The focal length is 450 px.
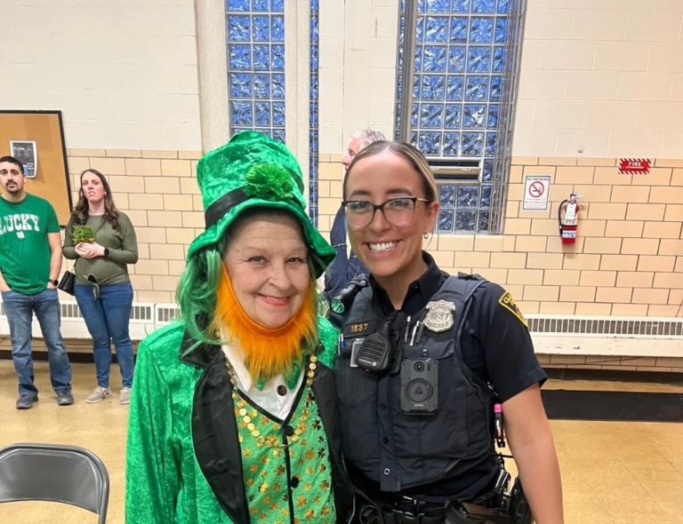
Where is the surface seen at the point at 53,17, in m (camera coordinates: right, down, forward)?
(-2.32, -1.98, 3.66)

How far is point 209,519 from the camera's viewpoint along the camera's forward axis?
1.05m

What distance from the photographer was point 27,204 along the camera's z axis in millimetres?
3361

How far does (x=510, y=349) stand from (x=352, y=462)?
1.59 ft

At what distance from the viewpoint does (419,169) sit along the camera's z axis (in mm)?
1079

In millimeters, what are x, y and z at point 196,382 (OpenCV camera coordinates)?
(-339, 282, 1063)

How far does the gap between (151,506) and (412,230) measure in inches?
35.3

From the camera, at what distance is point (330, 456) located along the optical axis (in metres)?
1.13

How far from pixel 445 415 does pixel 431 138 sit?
3.28 meters

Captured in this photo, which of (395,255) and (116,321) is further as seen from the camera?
(116,321)

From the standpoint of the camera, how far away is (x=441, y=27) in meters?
3.76

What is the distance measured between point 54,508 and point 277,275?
236 cm

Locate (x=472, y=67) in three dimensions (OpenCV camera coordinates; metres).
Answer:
(1.11, -1.65, 3.83)

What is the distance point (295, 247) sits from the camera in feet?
3.48

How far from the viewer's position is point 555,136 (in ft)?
12.4

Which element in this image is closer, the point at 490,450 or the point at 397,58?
the point at 490,450

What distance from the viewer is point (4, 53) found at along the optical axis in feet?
12.3

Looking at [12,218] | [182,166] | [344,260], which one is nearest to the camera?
[344,260]

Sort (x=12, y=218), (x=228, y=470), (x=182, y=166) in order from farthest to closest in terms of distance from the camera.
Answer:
1. (x=182, y=166)
2. (x=12, y=218)
3. (x=228, y=470)

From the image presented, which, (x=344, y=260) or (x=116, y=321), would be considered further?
(x=116, y=321)

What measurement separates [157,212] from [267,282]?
11.0 feet

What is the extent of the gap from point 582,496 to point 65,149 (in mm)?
4614

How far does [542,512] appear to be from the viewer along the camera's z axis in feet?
3.41
